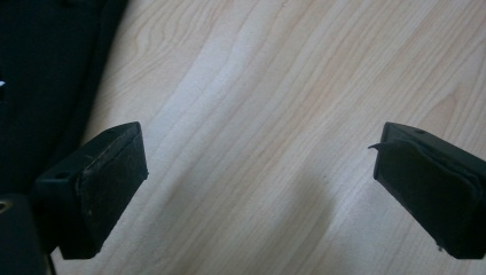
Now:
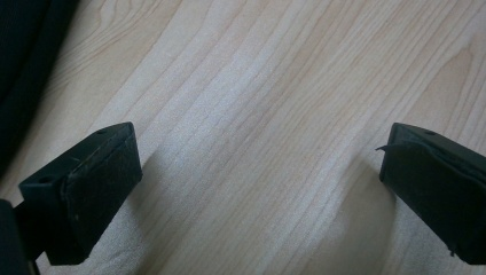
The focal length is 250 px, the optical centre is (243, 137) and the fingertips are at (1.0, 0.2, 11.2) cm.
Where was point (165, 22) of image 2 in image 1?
[195, 53]
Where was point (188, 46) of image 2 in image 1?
[215, 78]
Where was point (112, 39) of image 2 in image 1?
[148, 67]
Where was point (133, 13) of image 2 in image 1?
[166, 43]
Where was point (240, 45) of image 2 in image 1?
[260, 80]
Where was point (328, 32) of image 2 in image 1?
[337, 73]
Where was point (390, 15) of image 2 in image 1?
[390, 59]
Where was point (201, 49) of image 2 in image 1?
[226, 82]
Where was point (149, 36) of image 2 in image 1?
[181, 66]
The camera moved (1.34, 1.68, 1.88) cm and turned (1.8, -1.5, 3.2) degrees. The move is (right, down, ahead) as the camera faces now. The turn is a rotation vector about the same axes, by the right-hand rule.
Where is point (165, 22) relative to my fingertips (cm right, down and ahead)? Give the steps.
Match in image 1: (195, 53)
Lens distortion: small
Corrected for the turn = (195, 53) rotated by (-1.8, 1.5, -3.2) degrees = (198, 65)
Parallax in y = 65 - 22 = 43 px
Pixels from centre = 65 - 137 = -72 px
Depth = (focal length · move down - pixels from centre · move ahead) / parallax = (250 · 1.68 - (-72) · 1.88) / 43 = (420 - (-135.36)) / 43 = 555.36 / 43 = 12.9 cm
Right of the camera = (x - centre x) · depth / focal length = (165 - 243) · 12.9 / 250 = -4.0 cm
Down from the camera = (y - centre y) · depth / focal length = (22 - 137) · 12.9 / 250 = -5.9 cm
From the fingertips = (right, down, depth) - fingertips = (-4.0, -5.9, 12.9) - (1.0, 0.2, 11.2) = (-5.0, -6.1, 1.7) cm
Would closing now pinch that exact spot? no
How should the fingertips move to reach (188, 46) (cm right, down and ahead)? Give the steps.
Match in image 1: (215, 78)
Lens distortion: small
Corrected for the turn = (215, 78) rotated by (-1.8, 1.5, -3.2) degrees = (219, 88)
Parallax in y = 88 - 46 = 42 px
Pixels from centre = 88 - 137 = -49 px
Depth = (focal length · move down - pixels from centre · move ahead) / parallax = (250 · 1.68 - (-49) · 1.88) / 42 = (420 - (-92.12)) / 42 = 512.12 / 42 = 12.2 cm
Right of the camera = (x - centre x) · depth / focal length = (188 - 243) · 12.2 / 250 = -2.7 cm
Down from the camera = (y - centre y) · depth / focal length = (46 - 137) · 12.2 / 250 = -4.4 cm
From the fingertips = (right, down, depth) - fingertips = (-2.7, -4.4, 12.2) - (1.0, 0.2, 11.2) = (-3.7, -4.6, 1.0) cm
Would closing now pinch that exact spot? no
